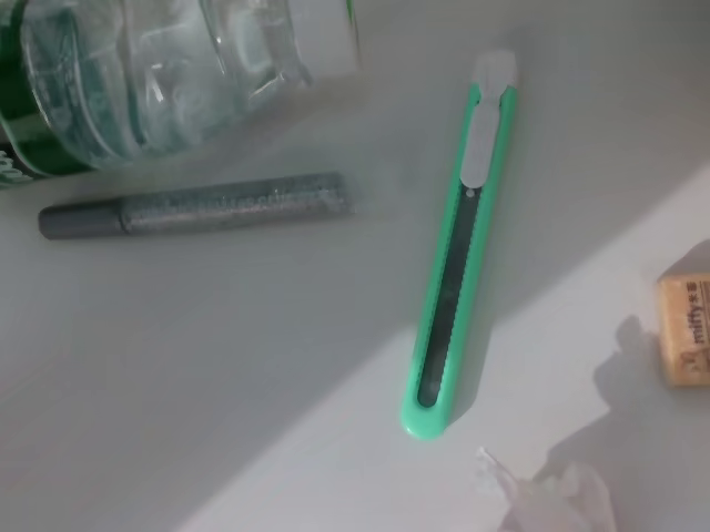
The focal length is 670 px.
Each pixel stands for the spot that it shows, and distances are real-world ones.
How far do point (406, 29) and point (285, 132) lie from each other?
5.7 centimetres

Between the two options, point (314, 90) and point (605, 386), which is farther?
point (314, 90)

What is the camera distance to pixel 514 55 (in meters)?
0.23

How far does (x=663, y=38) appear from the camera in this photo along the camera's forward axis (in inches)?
8.84

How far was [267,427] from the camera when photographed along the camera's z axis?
0.740 feet

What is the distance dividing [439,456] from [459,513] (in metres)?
0.02

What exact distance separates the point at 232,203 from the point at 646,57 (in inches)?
5.81

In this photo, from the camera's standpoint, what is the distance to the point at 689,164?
215 millimetres

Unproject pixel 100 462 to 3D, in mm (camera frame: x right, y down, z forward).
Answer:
(-90, 67, 232)

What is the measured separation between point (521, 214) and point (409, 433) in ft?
0.26

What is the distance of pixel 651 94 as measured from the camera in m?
0.22

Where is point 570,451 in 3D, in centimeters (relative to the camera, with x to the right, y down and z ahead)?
(6.3, 5.6, 20.5)

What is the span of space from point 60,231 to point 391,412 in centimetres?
13.6

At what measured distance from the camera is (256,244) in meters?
0.24

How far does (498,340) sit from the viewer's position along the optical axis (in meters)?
0.22

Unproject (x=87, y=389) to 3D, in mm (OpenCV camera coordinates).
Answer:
(-98, 44, 242)

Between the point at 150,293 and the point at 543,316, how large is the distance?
137 mm

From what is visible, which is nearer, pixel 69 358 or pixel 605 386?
pixel 605 386

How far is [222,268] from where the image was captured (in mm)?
239

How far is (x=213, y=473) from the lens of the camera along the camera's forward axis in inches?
8.81
